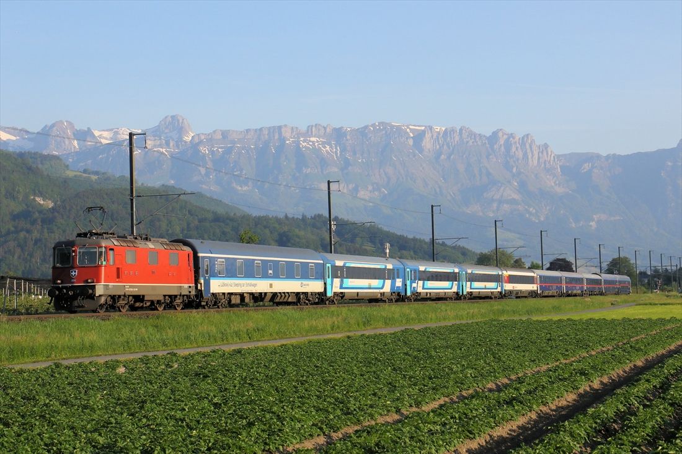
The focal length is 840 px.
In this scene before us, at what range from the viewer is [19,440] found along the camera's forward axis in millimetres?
14906

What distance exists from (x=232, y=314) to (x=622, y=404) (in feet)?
82.6

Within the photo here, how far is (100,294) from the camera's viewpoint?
39.7 m

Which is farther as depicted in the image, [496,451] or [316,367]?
[316,367]

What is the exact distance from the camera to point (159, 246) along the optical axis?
43.8 metres

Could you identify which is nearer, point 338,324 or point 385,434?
point 385,434

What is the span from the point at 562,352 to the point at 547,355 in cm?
171

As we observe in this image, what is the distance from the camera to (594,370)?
84.0 ft

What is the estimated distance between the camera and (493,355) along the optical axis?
3039 cm

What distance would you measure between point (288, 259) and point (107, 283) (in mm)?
16655

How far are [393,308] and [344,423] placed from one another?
38894 millimetres

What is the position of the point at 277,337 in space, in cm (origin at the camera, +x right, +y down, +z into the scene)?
(-314, 545, 4144)

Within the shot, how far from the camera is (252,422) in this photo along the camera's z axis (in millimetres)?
16781

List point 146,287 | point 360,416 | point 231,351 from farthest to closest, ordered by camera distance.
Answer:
point 146,287, point 231,351, point 360,416

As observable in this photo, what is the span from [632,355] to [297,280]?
94.4 feet

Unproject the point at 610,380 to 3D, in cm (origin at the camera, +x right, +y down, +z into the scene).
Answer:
(821, 468, 2556)

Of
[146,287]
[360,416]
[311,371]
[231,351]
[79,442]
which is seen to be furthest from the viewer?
[146,287]

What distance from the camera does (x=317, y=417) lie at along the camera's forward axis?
17438mm

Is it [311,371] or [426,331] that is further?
[426,331]

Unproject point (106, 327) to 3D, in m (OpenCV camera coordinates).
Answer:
(-9.46, 4.08, 33.91)

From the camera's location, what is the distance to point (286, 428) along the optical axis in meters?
16.2

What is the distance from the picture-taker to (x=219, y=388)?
2125 centimetres

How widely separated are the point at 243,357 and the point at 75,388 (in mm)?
8509
